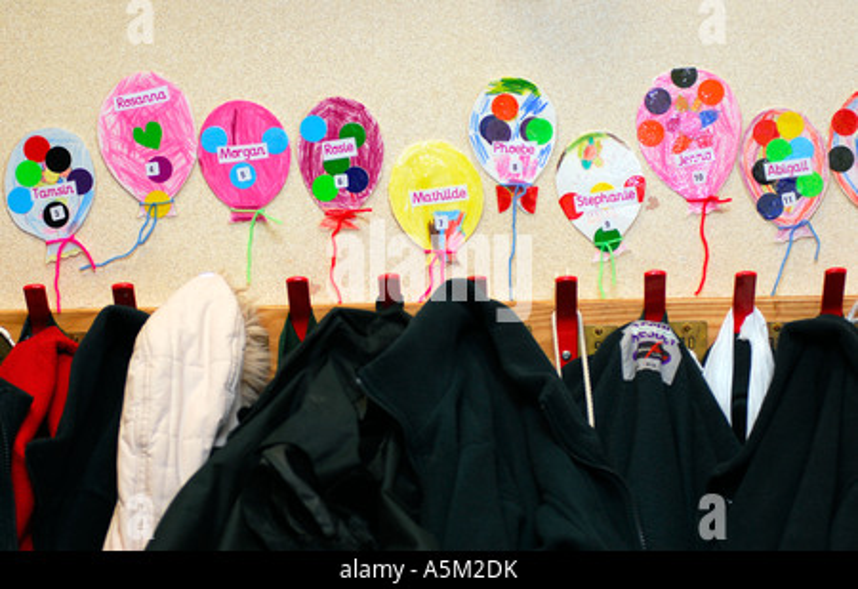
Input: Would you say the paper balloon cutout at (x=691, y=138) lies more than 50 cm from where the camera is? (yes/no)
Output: Yes
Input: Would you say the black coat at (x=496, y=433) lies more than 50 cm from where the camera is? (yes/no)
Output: Yes
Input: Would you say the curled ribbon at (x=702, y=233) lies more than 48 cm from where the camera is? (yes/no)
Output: Yes
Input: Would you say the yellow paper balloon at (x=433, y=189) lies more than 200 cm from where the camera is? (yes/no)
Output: No
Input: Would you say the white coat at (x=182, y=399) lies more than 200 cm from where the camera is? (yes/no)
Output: No
